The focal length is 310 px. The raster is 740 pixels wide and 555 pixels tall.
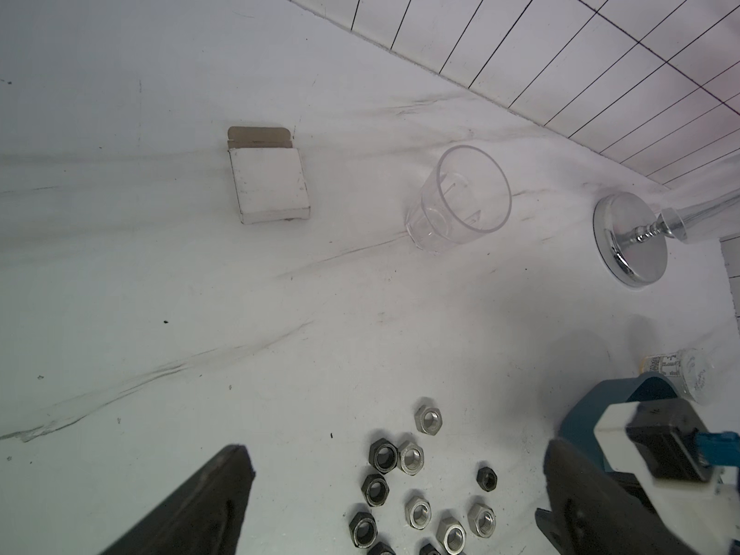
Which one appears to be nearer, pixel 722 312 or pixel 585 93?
pixel 585 93

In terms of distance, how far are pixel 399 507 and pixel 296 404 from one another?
0.13 meters

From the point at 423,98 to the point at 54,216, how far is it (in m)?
0.39

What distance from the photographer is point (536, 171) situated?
45.2 cm

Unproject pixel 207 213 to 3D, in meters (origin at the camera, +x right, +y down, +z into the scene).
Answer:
(-0.143, -0.053, 0.284)

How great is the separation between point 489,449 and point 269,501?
0.22 m

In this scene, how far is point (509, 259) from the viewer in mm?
397

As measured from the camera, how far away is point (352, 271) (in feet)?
1.04

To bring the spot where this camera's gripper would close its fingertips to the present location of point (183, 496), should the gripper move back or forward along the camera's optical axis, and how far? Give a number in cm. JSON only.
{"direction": "back", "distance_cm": 2.1}

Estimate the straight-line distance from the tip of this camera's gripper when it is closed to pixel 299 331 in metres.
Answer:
0.20

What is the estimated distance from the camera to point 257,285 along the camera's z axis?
28.5 cm

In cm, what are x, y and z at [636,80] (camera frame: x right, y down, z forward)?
(37.2, -25.8, 41.6)

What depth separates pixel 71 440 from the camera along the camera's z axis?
0.22 metres

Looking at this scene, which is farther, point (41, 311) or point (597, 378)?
point (597, 378)

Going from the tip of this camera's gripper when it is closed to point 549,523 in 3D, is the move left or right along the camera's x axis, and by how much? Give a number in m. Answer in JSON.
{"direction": "right", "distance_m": 0.142}

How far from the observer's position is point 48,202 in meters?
0.25

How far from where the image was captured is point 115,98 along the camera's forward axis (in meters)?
0.28

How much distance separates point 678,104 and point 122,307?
28.44 inches

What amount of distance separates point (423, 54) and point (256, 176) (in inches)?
11.79

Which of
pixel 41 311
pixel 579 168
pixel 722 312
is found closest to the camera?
pixel 41 311

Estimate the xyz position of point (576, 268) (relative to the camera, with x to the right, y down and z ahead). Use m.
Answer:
(0.300, -0.012, 0.436)

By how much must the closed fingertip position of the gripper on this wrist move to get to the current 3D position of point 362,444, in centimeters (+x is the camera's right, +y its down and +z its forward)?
(-1.0, 9.2, 19.0)

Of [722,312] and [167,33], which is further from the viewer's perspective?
[722,312]

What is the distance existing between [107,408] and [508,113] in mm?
554

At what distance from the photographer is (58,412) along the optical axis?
223 millimetres

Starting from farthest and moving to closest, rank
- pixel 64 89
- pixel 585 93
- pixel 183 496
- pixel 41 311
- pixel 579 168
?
pixel 579 168 > pixel 585 93 > pixel 64 89 > pixel 41 311 > pixel 183 496

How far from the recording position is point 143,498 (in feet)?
0.74
